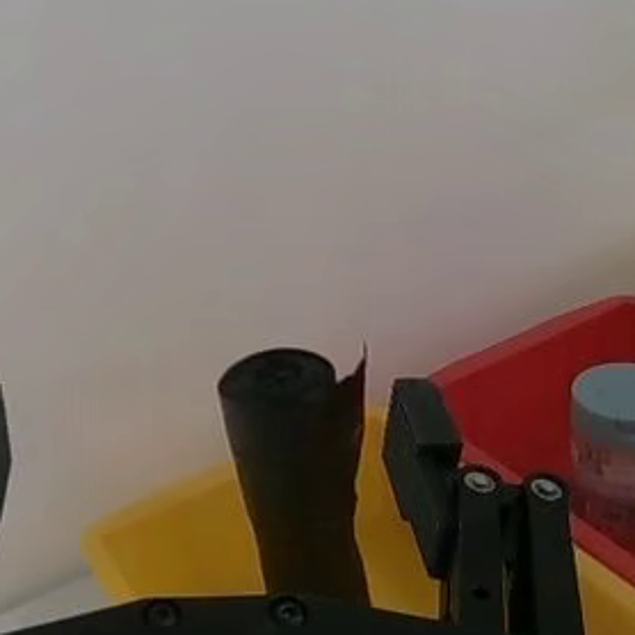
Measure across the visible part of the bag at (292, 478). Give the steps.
Actual size ≈ 4.4 cm
Edges: (238, 480), (356, 477)
Apparent size = √((356 - 238)² + (480 - 477)²) = 118 px
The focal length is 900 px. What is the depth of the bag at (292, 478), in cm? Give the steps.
Depth = focal length × actual size / apparent size = 900 × 4.4 / 118 = 33.6 cm
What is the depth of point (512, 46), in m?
0.50
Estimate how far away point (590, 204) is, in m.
0.58
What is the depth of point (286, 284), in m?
0.48
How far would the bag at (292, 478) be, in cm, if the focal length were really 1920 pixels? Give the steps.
Depth = focal length × actual size / apparent size = 1920 × 4.4 / 118 = 71.6 cm
